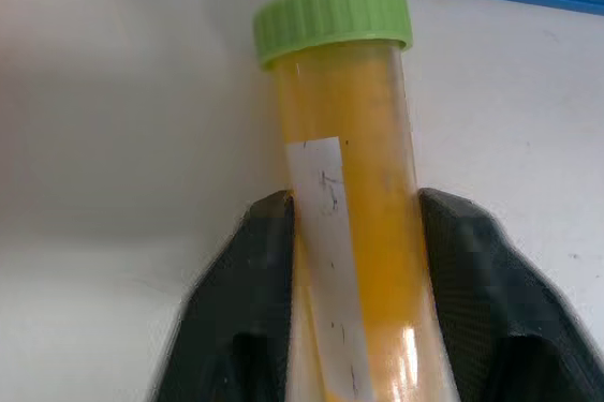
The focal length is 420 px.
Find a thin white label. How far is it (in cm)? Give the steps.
Position in the image: (314, 160)
Opposite edges: (312, 141), (348, 400)
Apparent size = √((348 - 312)² + (400 - 141)²) = 261 px
True size ≈ 6.2 cm
Depth = focal length × true size / apparent size = 420 × 6.2 / 261 = 10.0 cm
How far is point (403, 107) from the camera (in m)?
0.099
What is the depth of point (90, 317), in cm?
9.9
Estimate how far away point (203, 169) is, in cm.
10.1
